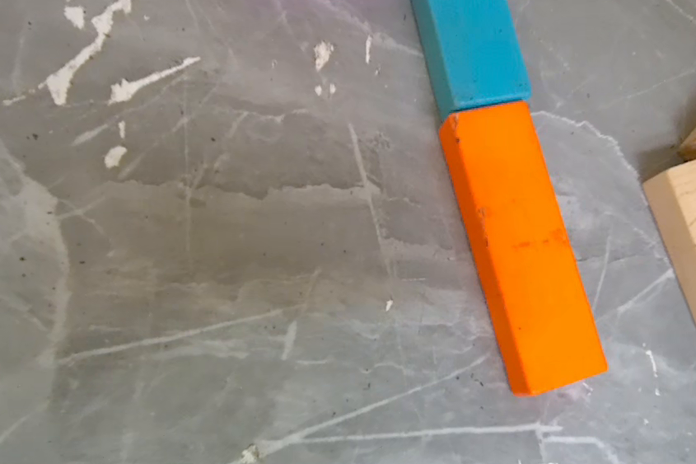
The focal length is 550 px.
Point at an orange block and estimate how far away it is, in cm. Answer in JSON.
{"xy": [544, 323], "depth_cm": 17.5}
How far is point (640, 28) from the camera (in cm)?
22.3
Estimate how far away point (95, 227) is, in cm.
16.5
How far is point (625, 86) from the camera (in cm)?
21.6
